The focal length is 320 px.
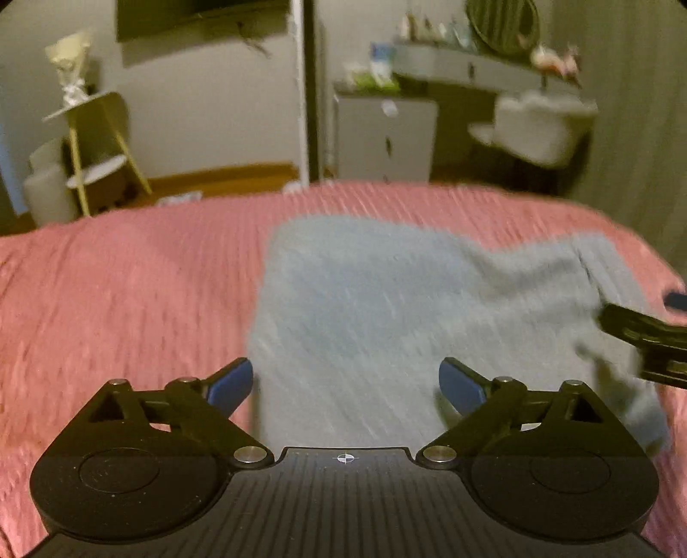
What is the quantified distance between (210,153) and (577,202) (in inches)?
73.64

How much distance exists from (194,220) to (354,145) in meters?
0.947

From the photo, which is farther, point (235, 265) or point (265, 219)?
point (265, 219)

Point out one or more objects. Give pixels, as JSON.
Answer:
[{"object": "grey pants", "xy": [387, 309]}]

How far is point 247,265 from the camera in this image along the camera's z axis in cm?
34.2

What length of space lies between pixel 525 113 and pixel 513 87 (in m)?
0.234

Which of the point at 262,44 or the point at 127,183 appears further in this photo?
the point at 127,183

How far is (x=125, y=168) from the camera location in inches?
54.90

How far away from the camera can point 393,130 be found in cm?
115.4

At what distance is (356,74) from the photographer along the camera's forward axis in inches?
47.78

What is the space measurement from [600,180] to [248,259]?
1473 mm

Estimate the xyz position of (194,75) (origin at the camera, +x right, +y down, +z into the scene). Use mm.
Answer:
(-751, -1058, 1239)

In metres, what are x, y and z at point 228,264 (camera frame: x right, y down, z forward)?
(-0.128, -0.025, 0.342)

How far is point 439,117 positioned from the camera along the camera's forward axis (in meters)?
1.165

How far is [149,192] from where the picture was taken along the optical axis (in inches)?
61.07

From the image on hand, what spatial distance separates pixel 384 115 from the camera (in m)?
1.110

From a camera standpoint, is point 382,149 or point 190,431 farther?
point 382,149

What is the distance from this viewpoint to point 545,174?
1378 millimetres
